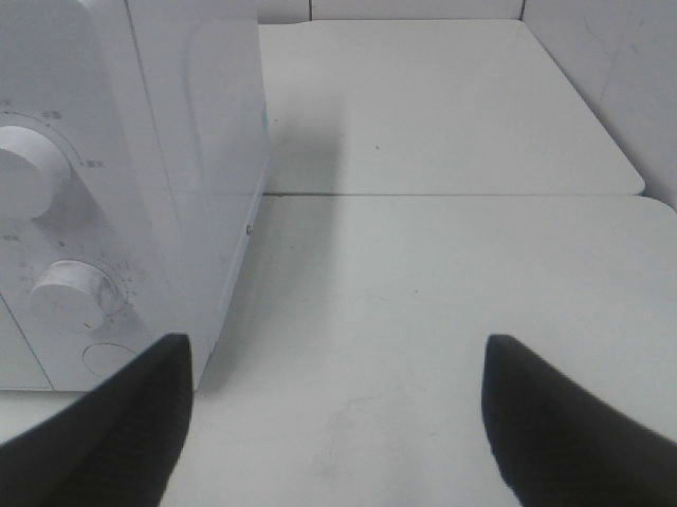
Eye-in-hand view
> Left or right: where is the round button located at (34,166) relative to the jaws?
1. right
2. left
2
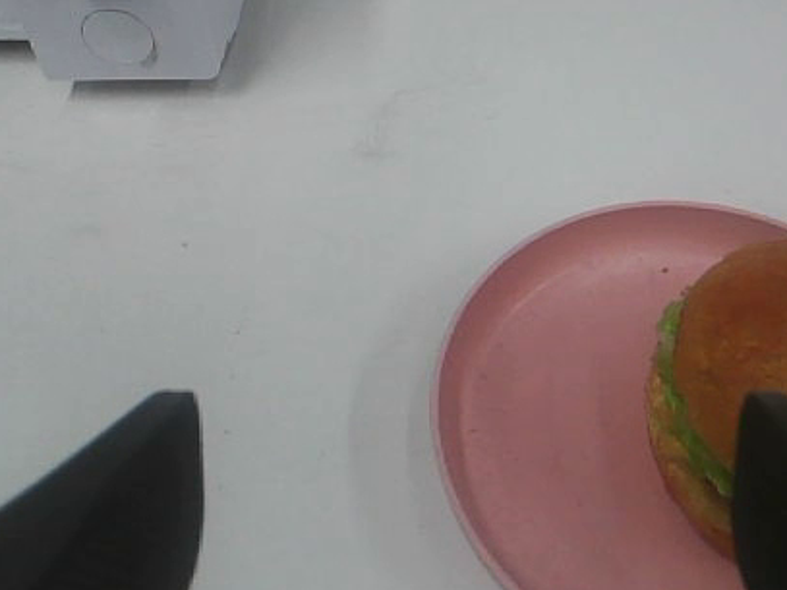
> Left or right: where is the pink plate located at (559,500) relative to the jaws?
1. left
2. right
2
